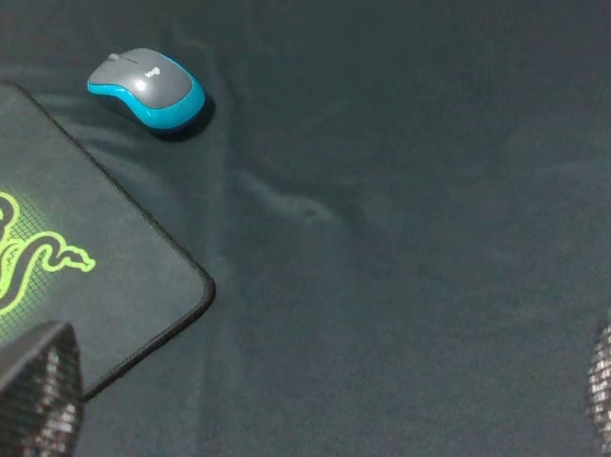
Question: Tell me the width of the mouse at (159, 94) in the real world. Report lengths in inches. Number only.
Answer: 2.1

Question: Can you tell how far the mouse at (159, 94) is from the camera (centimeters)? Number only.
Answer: 46.4

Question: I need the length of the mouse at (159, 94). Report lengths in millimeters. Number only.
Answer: 81

